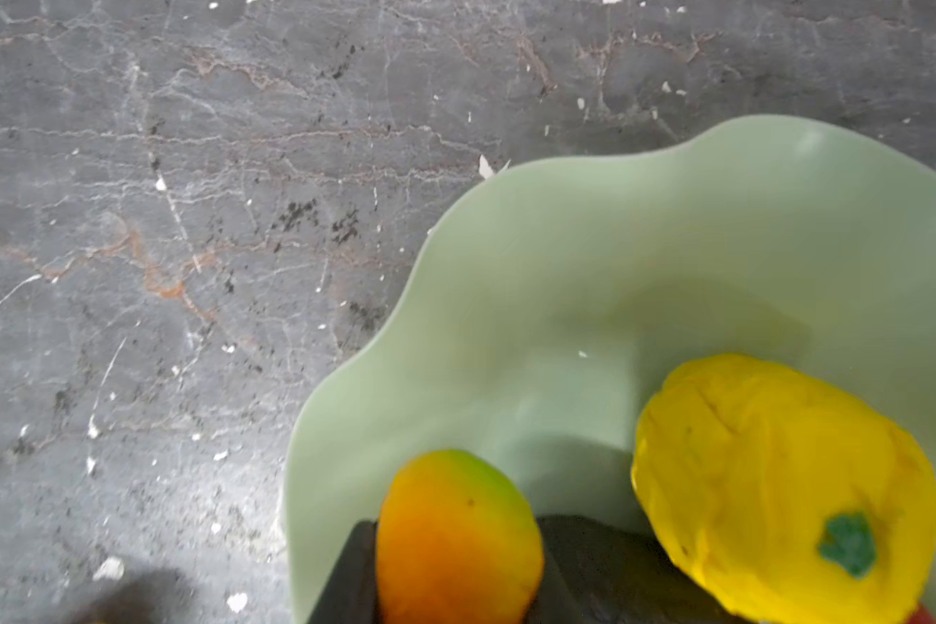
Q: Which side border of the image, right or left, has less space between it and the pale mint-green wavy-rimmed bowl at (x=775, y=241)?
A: right
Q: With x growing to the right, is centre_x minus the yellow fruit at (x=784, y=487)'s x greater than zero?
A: no
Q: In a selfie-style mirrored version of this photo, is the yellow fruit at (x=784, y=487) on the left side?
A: yes
